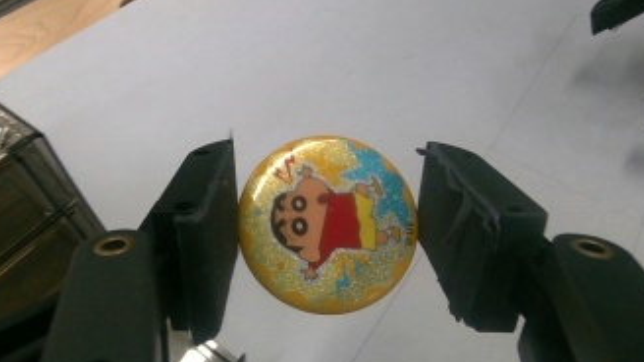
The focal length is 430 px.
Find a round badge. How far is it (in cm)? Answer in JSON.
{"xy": [326, 207], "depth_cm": 9.2}
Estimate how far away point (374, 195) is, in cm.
9.3
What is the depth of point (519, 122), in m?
0.28
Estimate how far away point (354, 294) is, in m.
0.09
